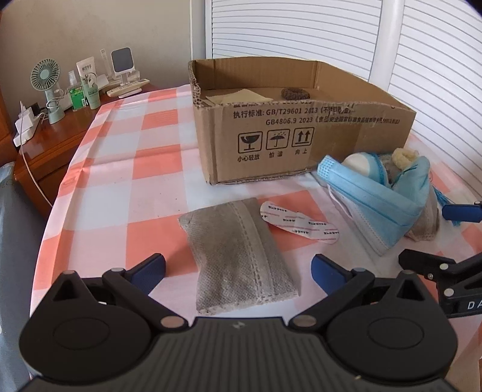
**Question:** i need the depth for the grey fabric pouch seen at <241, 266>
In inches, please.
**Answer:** 5.5 in from the camera.

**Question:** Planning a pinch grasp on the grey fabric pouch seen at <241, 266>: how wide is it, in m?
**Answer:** It's about 0.056 m across.

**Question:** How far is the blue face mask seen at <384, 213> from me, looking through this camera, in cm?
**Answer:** I'd estimate 13.3 cm.

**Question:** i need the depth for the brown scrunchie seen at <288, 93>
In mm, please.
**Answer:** 320 mm, roughly.

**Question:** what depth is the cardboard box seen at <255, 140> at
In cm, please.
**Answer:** 17.6 cm or so.

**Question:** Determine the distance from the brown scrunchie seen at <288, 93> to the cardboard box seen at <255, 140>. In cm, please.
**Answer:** 20.1 cm or so.

